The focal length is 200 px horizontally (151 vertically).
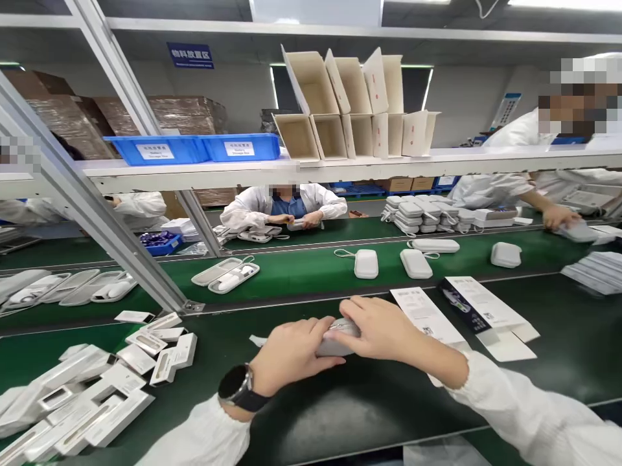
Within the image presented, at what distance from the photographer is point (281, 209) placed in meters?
1.095

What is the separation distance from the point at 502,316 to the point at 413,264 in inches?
11.16

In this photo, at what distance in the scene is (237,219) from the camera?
94.4cm

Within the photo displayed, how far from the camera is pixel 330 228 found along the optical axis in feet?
4.150

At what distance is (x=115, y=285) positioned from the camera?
0.718 metres

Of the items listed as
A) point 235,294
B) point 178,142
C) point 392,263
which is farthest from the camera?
point 392,263

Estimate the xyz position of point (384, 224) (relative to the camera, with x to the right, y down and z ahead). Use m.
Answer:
(0.431, -0.066, 1.154)

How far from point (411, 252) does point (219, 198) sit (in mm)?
2912

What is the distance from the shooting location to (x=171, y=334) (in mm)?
526

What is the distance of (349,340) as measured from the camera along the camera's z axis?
0.294 metres

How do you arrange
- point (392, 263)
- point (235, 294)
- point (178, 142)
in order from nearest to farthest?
point (178, 142) < point (235, 294) < point (392, 263)

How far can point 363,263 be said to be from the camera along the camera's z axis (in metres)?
0.713

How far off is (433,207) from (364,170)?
0.724m

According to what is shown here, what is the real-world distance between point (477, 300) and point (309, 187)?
0.906 m

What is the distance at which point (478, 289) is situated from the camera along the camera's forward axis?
1.763 feet

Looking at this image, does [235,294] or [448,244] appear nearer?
[235,294]

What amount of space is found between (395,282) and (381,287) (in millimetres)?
62

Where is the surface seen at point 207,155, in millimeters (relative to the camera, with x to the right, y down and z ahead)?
(-194, -193, 397)

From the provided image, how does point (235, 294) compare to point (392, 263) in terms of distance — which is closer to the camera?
point (235, 294)

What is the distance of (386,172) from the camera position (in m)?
0.404

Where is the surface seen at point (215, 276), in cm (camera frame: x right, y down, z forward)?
(-33.0, 20.0, 73.2)

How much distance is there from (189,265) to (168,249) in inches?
6.91

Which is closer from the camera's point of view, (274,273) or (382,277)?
(382,277)
